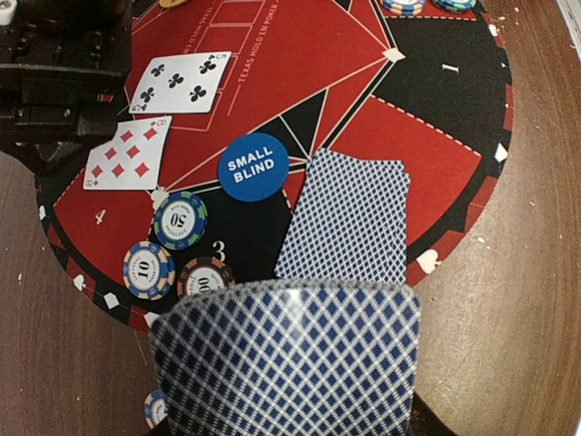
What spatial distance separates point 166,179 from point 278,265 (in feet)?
0.350

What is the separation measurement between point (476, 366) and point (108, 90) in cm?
24.9

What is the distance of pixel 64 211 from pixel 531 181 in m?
0.383

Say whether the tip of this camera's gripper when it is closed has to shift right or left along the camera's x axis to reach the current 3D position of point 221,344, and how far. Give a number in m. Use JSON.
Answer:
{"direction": "left", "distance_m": 0.017}

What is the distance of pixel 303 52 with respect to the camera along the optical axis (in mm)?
211

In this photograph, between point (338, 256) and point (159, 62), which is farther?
point (159, 62)

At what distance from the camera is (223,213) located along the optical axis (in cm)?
19.7

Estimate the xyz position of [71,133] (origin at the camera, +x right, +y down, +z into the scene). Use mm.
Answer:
(-98, -41, 103)

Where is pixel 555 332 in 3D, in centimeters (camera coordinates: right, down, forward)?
(17.8, 7.3, 15.1)

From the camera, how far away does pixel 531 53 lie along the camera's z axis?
187 millimetres

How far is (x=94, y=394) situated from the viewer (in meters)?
0.191

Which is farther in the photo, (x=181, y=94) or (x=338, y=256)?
(x=181, y=94)

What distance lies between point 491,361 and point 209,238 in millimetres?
203

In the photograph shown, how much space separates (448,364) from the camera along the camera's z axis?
0.162m

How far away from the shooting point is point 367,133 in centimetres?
19.2

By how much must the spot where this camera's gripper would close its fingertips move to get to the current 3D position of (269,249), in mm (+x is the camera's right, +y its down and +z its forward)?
(-19, -39, 95)

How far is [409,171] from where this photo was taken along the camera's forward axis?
0.184 metres

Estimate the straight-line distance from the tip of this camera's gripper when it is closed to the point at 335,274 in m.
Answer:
0.089

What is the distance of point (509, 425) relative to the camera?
145mm

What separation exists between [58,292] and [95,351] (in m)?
0.068

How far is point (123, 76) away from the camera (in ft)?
0.337

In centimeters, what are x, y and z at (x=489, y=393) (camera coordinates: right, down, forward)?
(12.5, 10.9, 15.3)

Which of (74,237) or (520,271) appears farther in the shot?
(74,237)

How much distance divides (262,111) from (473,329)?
8.03 inches

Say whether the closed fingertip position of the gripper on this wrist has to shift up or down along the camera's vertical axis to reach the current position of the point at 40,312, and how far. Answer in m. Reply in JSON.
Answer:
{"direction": "down", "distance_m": 0.029}
